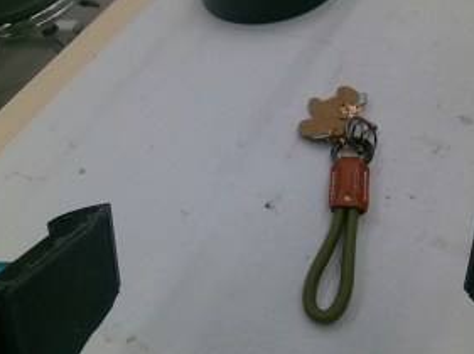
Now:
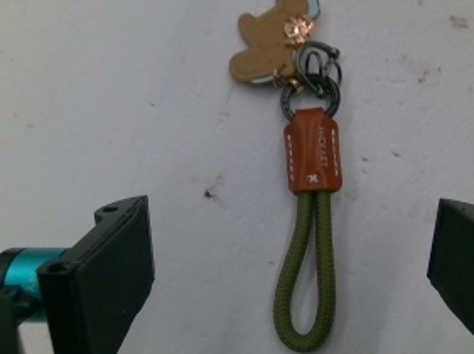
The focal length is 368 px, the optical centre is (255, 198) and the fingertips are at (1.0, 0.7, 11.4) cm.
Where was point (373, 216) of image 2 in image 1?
[390, 236]
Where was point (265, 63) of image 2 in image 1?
[323, 127]
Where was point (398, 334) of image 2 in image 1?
[401, 324]
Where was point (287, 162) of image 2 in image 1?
[329, 190]
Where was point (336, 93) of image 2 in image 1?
[371, 150]
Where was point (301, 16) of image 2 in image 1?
[353, 103]
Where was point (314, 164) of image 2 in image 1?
[349, 189]
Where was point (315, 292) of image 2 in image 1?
[337, 282]
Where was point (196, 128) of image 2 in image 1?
[267, 163]
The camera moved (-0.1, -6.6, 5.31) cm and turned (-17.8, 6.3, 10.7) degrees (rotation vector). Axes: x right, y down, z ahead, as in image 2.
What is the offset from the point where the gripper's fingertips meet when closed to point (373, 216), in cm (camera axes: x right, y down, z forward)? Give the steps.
In image 1: (390, 236)
Lens distortion: small
Corrected for the turn = (390, 236) rotated by (17.8, -6.3, -10.7) degrees = (342, 100)
Parallax in y = 100 − 216 = -116 px
Pixels from centre = 100 − 198 = -98 px
Depth = (focal length × move down − pixels from centre × move ahead) ÷ parallax = (368 × (-6.6) − (-98) × 5.31) ÷ (-116) = (-2428.8 − (-520.38)) ÷ (-116) = -1908.42 ÷ (-116) = 16.5 cm
Right of the camera = (x − centre x) × depth ÷ focal length = (373 − 255) × 16.5 ÷ 368 = 5.3 cm
Down from the camera = (y − centre y) × depth ÷ focal length = (216 − 198) × 16.5 ÷ 368 = 0.8 cm
Offset = (right, down, depth) − fingertips = (5.3, 0.8, 16.5) − (1.0, 0.7, 11.4) = (4.3, 0.1, 5.1) cm
Is that point where the fingertips would close? no
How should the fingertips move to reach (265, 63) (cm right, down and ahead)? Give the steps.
In image 1: (323, 127)
Lens distortion: small
Corrected for the turn = (323, 127) rotated by (17.8, -6.3, -10.7) degrees = (260, -11)
Parallax in y = -11 − 63 = -74 px
Pixels from centre = -11 − 198 = -209 px
Depth = (focal length × move down − pixels from centre × move ahead) ÷ parallax = (368 × (-6.6) − (-209) × 5.31) ÷ (-74) = (-2428.8 − (-1109.79)) ÷ (-74) = -1319.01 ÷ (-74) = 17.8 cm
Right of the camera = (x − centre x) × depth ÷ focal length = (265 − 255) × 17.8 ÷ 368 = 0.5 cm
Down from the camera = (y − centre y) × depth ÷ focal length = (63 − 198) × 17.8 ÷ 368 = -6.5 cm
Offset = (right, down, depth) − fingertips = (0.5, -6.5, 17.8) − (1.0, 0.7, 11.4) = (-0.5, -7.2, 6.4) cm
Is that point where the fingertips would close? no
